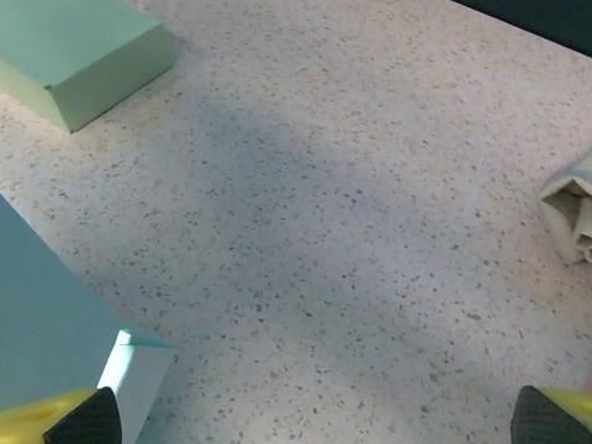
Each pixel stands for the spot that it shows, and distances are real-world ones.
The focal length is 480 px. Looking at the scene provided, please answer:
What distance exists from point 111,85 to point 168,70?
0.06 metres

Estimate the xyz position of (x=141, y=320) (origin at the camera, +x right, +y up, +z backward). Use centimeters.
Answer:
(-8.6, -5.5, -26.9)

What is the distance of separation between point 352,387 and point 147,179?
194mm

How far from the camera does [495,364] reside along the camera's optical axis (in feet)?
0.81

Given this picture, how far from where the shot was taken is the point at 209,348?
0.848ft

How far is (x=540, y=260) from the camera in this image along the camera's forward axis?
28.6 cm

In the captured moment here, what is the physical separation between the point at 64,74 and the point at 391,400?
0.988 feet

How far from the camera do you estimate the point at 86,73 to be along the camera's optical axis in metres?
0.35

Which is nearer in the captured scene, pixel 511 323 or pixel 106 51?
pixel 511 323

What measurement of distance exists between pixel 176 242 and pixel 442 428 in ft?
0.60

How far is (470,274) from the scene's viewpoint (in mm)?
282

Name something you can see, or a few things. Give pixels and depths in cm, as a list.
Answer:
- closed pale green box (54, 43): 36.3 cm

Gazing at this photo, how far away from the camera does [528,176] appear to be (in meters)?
0.33

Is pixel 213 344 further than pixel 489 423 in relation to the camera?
Yes

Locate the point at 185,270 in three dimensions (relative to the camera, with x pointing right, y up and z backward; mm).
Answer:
(-65, -29, -288)

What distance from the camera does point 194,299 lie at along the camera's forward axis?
0.28 m

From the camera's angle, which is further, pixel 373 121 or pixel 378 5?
pixel 378 5

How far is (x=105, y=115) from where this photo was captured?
374 mm
